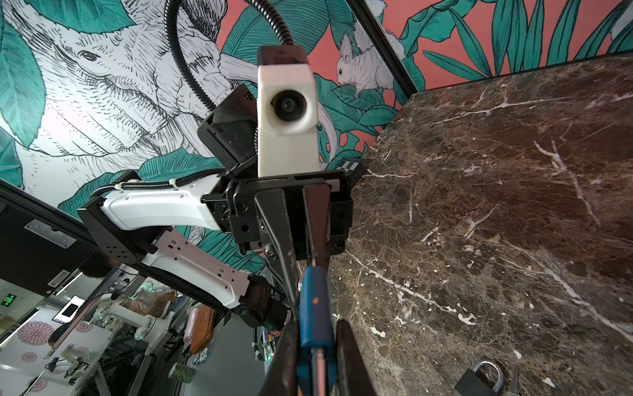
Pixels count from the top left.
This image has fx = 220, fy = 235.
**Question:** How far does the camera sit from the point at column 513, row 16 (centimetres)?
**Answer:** 44.6cm

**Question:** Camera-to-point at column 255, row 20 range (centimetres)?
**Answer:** 62.8cm

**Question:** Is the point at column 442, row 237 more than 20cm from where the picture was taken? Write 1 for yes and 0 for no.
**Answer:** 1

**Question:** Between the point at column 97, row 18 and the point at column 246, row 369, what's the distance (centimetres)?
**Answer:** 87.6cm

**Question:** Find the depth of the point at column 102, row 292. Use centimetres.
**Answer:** 77.7cm

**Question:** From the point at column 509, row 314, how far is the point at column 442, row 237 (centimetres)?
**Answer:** 14.0cm

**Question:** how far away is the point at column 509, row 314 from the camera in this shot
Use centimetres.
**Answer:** 26.9cm

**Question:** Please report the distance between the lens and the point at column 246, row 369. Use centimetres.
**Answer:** 55.9cm

